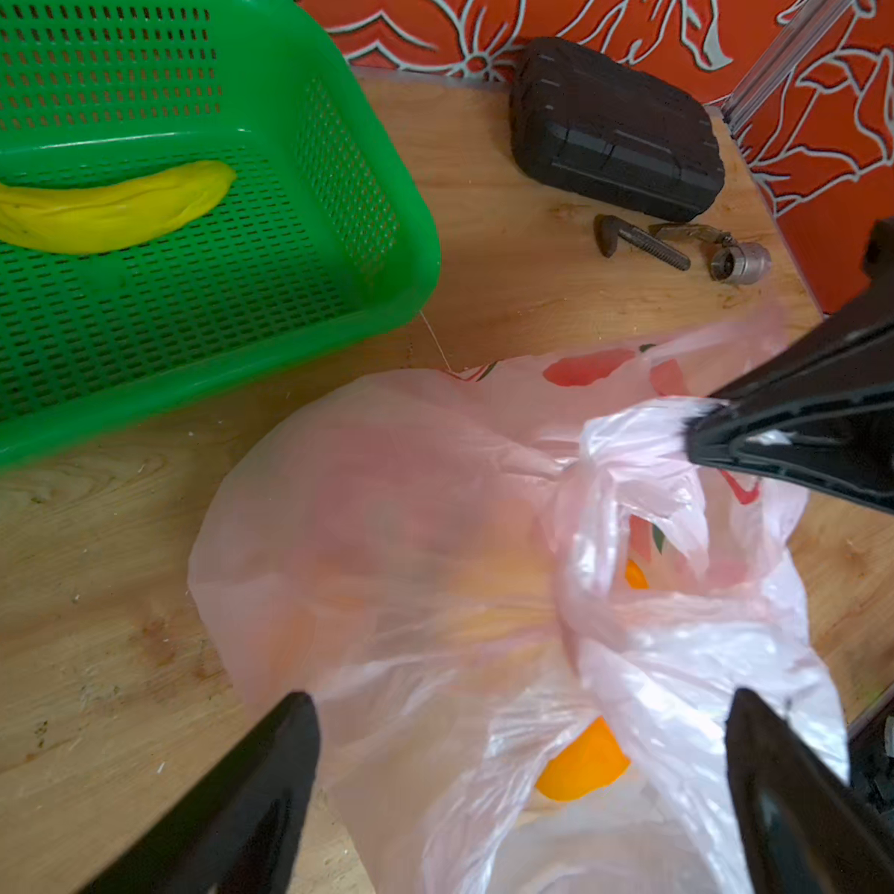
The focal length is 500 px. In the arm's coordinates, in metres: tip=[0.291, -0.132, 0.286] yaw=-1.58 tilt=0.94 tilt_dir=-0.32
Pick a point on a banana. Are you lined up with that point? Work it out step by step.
Banana: pixel (107, 218)
Spot straight below the gripper: (420, 697)
Error right in the picture ≈ -0.185 m
Error up in the picture ≈ 0.253 m
Picture right, in the arm's axes = (cos(yaw), sin(yaw)) = (cos(-1.58), sin(-1.58)) = (-0.009, -1.000)
Picture up, in the arm's axes = (-sin(yaw), cos(yaw)) = (1.000, -0.009)
Move = error right * picture right + error up * picture up = -0.185 * (-0.009, -1.000) + 0.253 * (1.000, -0.009) = (0.255, 0.183) m
Target = tip + move = (0.291, -0.132) + (0.255, 0.183) = (0.546, 0.051) m
Distance to move = sqrt(0.255^2 + 0.183^2) = 0.314 m
Lined up (within 0.02 m)? 0.314 >= 0.02, so no
